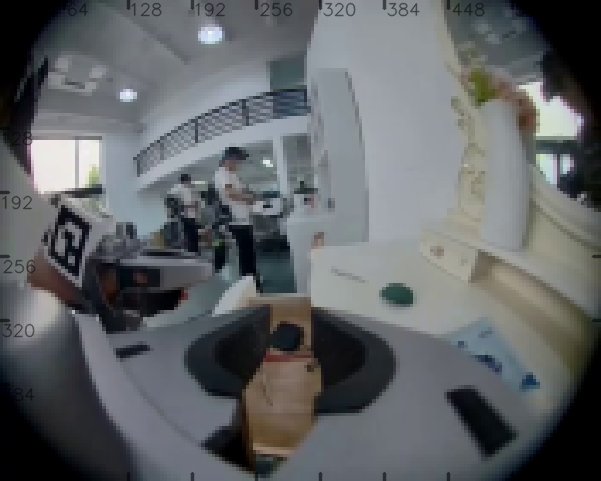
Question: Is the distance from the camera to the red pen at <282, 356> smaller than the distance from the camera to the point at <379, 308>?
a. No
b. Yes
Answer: a.

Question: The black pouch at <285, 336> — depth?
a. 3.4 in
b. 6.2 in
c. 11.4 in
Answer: c.

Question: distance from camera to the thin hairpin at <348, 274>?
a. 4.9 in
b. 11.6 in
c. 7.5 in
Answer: b.

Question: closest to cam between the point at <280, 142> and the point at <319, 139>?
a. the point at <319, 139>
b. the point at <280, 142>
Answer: a.

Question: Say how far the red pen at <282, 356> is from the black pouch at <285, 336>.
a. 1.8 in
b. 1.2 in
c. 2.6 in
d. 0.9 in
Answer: a.

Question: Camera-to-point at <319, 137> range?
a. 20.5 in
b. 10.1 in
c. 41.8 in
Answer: c.

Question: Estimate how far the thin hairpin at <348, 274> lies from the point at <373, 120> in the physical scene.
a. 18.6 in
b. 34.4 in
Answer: b.

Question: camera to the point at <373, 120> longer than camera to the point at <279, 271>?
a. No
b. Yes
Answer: a.

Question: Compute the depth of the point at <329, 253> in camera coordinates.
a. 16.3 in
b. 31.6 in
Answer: a.

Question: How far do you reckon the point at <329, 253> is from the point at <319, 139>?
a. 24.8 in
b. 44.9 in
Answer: b.

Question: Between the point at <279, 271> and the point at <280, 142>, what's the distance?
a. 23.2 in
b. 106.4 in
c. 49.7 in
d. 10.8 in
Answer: b.

